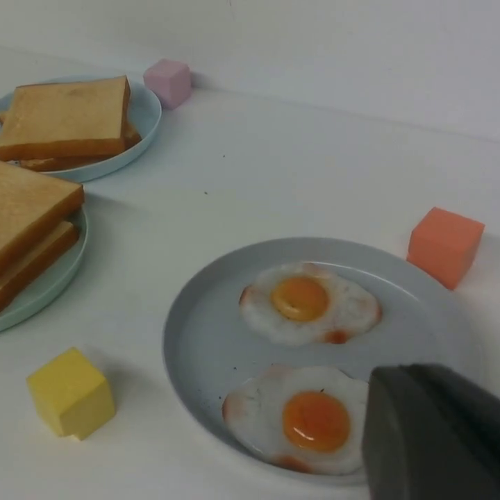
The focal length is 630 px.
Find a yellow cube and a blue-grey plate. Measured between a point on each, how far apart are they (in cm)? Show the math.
Yellow cube: at (68, 386), depth: about 35.7 cm
Blue-grey plate: at (145, 110), depth: about 63.0 cm
Gap across the image: about 22.6 cm
Depth gap = 63.0 - 35.7 = 27.3 cm
Total distance = sqrt(gap across the image^2 + depth gap^2) = sqrt(22.6^2 + 27.3^2) = 35.4 cm
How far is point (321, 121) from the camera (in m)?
0.60
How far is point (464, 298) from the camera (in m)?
0.42
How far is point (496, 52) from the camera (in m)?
0.51
